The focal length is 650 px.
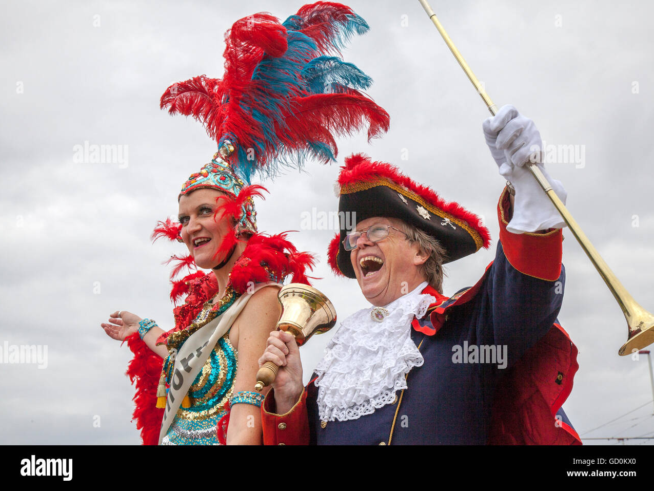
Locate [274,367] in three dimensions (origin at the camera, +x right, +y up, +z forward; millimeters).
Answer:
(-243, -562, 3002)

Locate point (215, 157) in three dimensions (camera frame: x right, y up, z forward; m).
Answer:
(-0.72, 0.56, 4.18)

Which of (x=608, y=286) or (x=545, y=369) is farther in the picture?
(x=545, y=369)

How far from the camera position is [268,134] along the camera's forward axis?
161 inches

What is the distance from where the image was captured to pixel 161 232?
4.49 metres

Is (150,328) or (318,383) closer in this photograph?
(318,383)

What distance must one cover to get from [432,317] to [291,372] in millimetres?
751

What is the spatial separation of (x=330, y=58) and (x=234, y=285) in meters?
1.51

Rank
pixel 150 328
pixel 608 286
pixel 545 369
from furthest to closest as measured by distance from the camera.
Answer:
pixel 150 328, pixel 545 369, pixel 608 286

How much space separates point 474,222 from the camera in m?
3.55

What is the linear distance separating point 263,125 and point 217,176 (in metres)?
0.44

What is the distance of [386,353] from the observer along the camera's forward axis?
3126 mm

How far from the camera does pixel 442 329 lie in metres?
3.08

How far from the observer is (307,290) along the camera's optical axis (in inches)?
130

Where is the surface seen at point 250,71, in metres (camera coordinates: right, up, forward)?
(-0.48, 1.09, 4.10)

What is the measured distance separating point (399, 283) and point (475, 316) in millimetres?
536

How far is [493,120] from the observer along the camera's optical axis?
7.97ft

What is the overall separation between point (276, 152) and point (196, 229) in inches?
27.9

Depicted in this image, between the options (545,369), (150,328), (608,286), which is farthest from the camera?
(150,328)

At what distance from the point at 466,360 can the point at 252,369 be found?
45.8 inches

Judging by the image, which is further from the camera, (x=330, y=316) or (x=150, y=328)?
(x=150, y=328)

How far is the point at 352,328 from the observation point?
11.1ft
